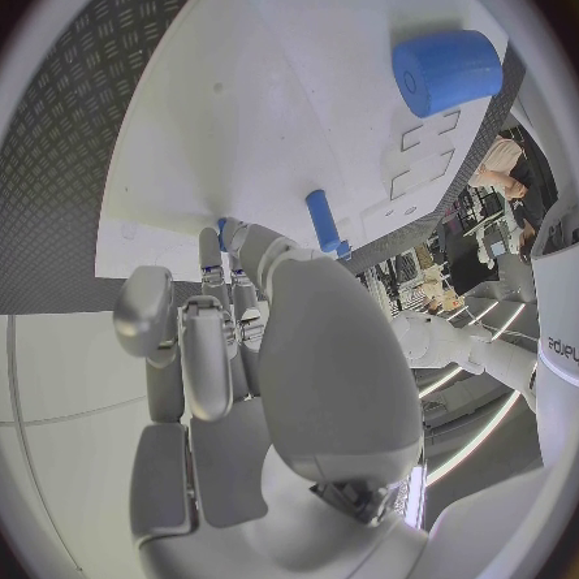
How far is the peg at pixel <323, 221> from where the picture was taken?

12.7 centimeters

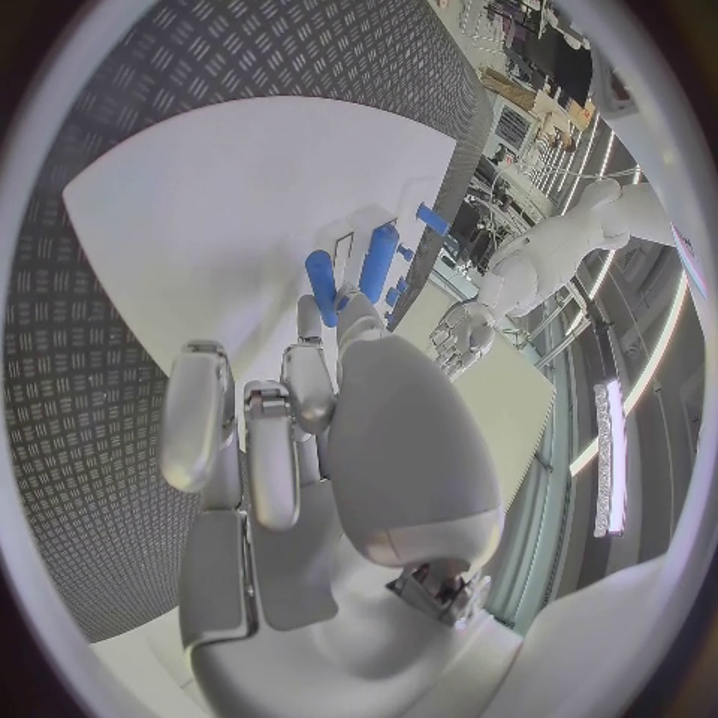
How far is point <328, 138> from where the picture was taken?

8.2 centimeters

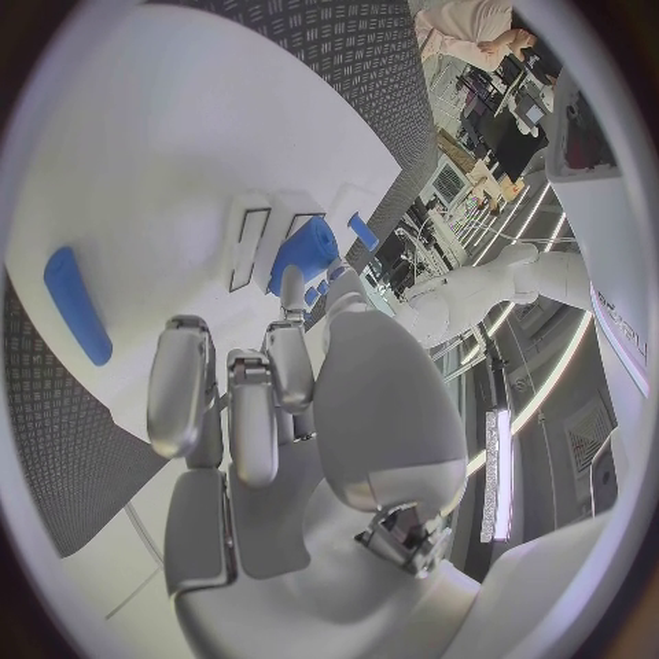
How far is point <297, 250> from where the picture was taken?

12.4 centimeters

